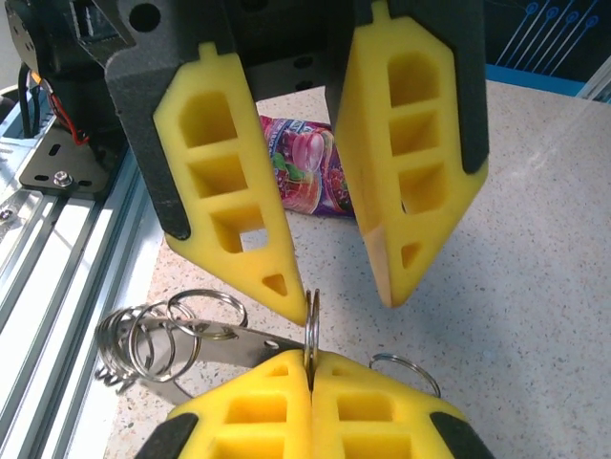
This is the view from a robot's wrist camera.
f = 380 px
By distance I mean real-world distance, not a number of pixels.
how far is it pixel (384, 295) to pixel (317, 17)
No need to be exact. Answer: In the real scene, pixel (384, 295) and pixel (317, 17) are separated by 0.07 m, point to point.
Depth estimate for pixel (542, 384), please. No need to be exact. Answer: Pixel (542, 384) sits 0.31 m from the camera.
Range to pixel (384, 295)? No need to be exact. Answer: Pixel (384, 295) sits 0.10 m from the camera.
